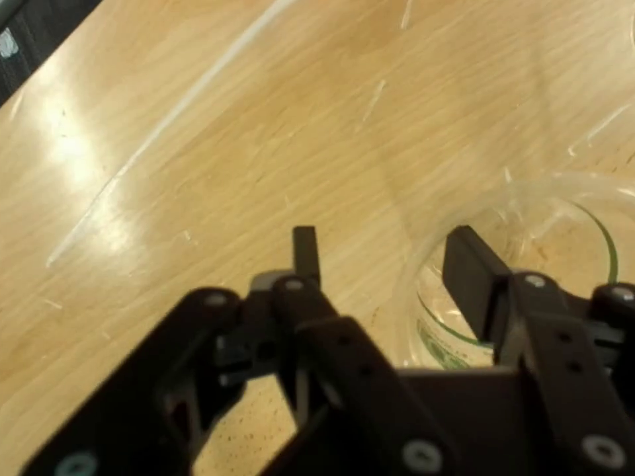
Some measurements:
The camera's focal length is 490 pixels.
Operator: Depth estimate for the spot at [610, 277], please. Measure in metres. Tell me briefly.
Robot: The spot at [610, 277] is at a depth of 0.256 m.
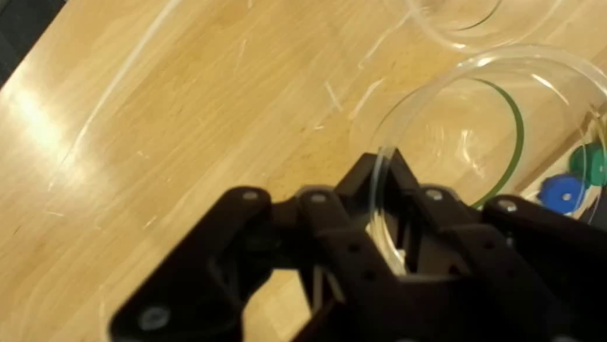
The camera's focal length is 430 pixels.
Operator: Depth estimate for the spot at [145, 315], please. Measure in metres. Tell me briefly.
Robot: The spot at [145, 315] is at a depth of 0.082 m.
